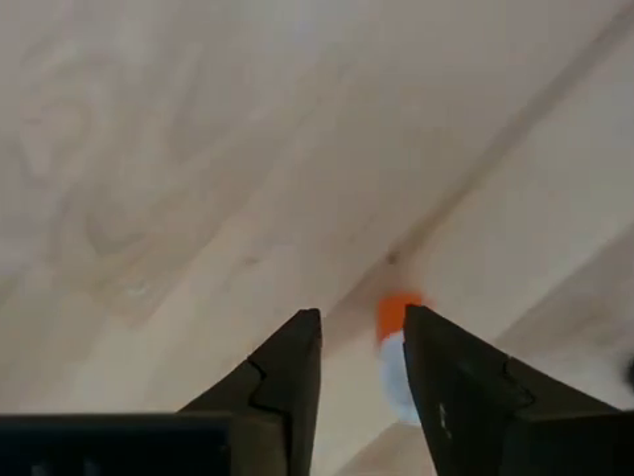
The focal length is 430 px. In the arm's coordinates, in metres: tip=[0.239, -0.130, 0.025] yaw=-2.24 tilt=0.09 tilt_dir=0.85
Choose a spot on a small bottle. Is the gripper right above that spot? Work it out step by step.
Small bottle: at (392, 304)
Going straight down, the gripper lands at: (359, 263)
Offset right in the picture ~ 0.012 m
Offset up in the picture ~ -0.015 m
Picture right, in the arm's axes = (cos(yaw), sin(yaw)) = (cos(-2.24), sin(-2.24)) = (-0.620, -0.784)
Picture up, in the arm's axes = (-sin(yaw), cos(yaw)) = (0.784, -0.620)
Move = offset right * picture right + offset up * picture up = 0.012 * (-0.620, -0.784) + (-0.015) * (0.784, -0.620) = (-0.019, 0.000) m
New position = tip + move = (0.239, -0.130) + (-0.019, 0.000) = (0.220, -0.130) m
Length of the move = sqrt((-0.019)**2 + 0.000**2) = 0.019 m
Lined up (within 0.02 m)? 0.019 < 0.02, so yes
